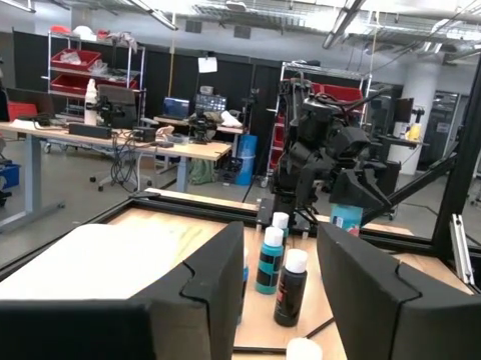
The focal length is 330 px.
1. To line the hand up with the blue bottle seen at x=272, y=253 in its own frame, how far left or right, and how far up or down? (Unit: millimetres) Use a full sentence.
The in-plane displacement from the gripper axis to the blue bottle seen at x=272, y=253 amounts to 17mm right and 207mm down.
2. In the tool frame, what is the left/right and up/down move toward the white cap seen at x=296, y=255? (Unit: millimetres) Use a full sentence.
To line the gripper up with the white cap seen at x=296, y=255 in its own frame, it should move 44mm right and 173mm down.
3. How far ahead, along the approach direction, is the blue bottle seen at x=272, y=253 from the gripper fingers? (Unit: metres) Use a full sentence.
Only counting the approach direction, the blue bottle seen at x=272, y=253 is forward of the fingertip plane by 0.320m.
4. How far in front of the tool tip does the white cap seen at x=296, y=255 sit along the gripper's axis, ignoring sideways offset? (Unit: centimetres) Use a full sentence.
Measured along the approach axis, the fingertips are short of the white cap seen at x=296, y=255 by 26.2cm.
